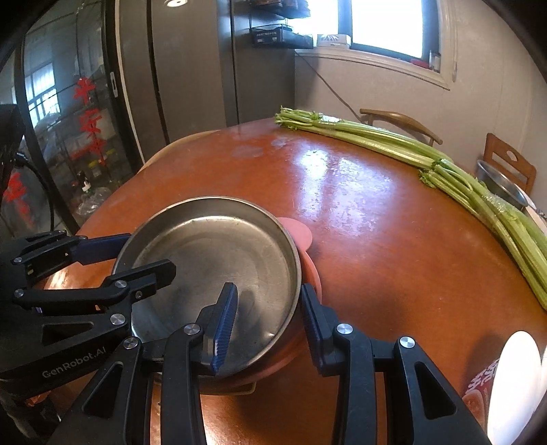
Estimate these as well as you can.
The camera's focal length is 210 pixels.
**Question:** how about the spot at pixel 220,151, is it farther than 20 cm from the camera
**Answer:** yep

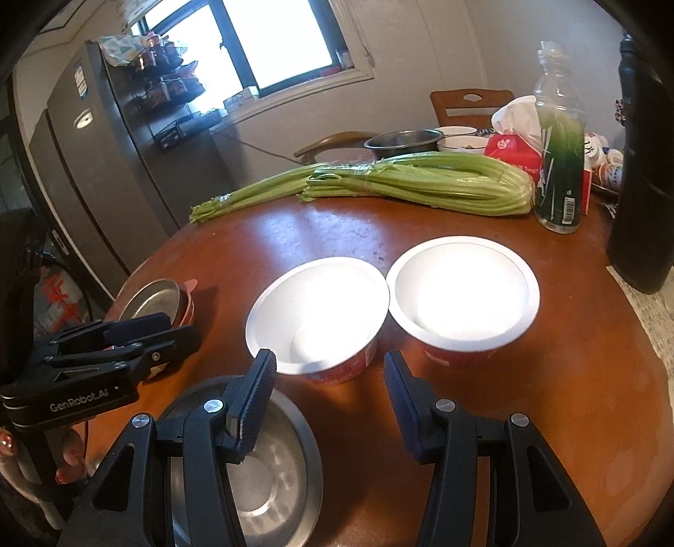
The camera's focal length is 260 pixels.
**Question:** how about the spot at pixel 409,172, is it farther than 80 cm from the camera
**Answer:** nope

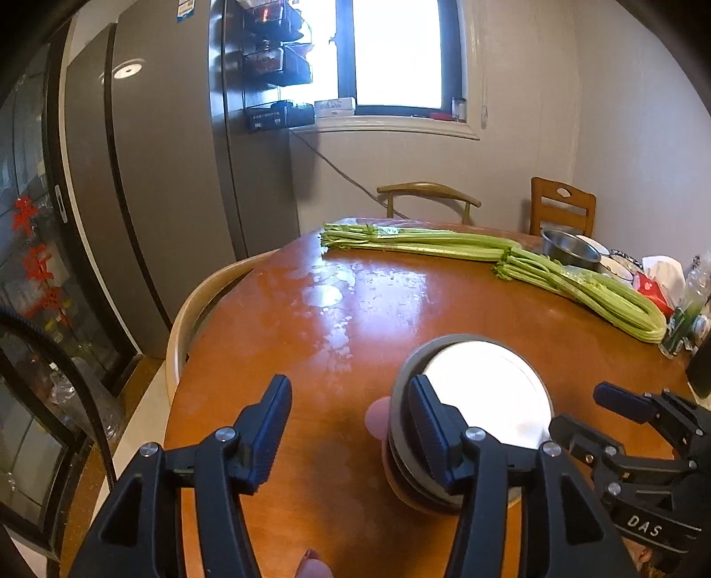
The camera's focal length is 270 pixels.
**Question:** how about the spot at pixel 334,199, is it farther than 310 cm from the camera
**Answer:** nope

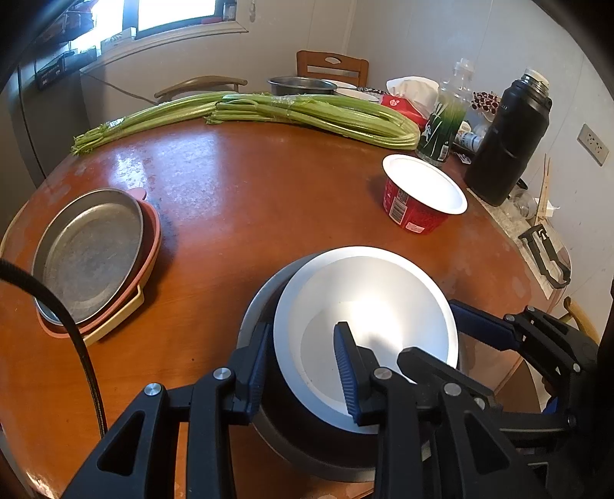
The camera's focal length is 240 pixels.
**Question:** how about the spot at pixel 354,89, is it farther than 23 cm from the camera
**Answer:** yep

